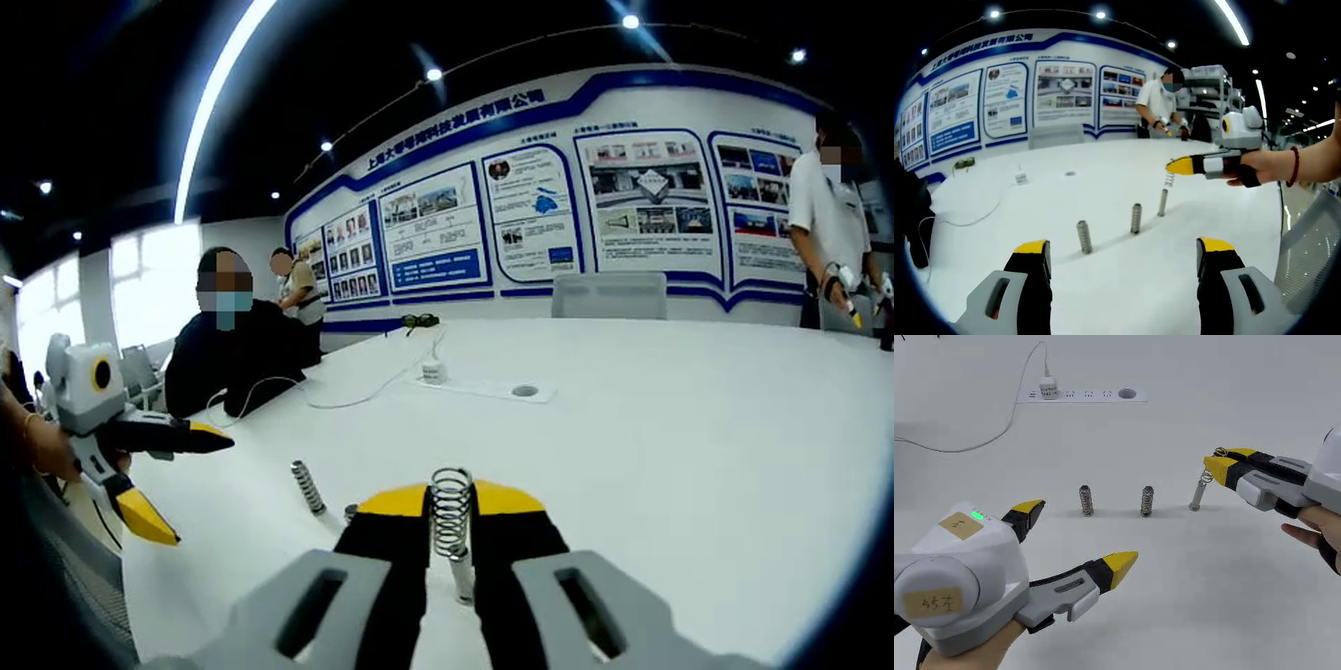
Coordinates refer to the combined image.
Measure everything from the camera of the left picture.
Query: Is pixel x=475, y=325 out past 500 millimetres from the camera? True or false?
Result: true
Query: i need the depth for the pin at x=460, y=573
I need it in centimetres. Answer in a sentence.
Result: Looking through the camera, the pin at x=460, y=573 is about 12.6 centimetres away.
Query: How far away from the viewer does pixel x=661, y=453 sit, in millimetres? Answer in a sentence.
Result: Measured from the camera, pixel x=661, y=453 is 232 millimetres away.
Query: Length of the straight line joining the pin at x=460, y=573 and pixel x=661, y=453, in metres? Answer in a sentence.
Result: Measured in 3D, the distance from the pin at x=460, y=573 to pixel x=661, y=453 is 0.237 metres.
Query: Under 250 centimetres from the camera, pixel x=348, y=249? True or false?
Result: false
